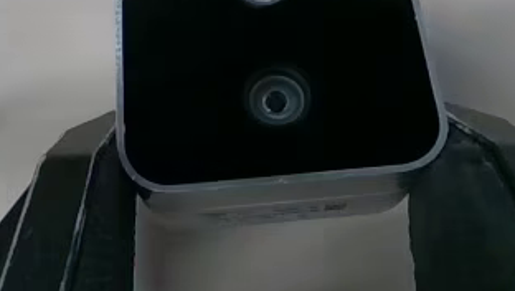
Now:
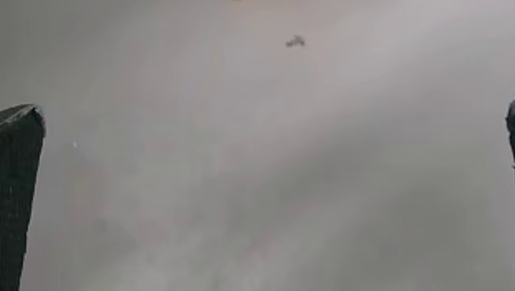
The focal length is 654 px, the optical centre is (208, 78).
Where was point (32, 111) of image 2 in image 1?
on the gripper
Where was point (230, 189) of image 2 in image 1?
out of view
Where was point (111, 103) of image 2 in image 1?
out of view
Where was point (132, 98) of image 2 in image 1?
out of view
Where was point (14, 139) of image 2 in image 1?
on the gripper
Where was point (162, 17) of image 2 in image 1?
out of view
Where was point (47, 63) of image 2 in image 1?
out of view
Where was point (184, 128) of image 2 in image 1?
out of view
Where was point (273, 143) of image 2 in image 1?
out of view
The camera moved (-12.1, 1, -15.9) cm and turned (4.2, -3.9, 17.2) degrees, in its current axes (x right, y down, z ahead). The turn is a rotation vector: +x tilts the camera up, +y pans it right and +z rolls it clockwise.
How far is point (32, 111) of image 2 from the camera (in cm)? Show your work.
Match in image 1: it moves with the camera, so can't triangulate
Depth by eye ≈ 10.0 cm
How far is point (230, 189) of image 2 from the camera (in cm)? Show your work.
Match in image 1: out of view, so can't triangulate
Depth by eye ≈ 26.9 cm
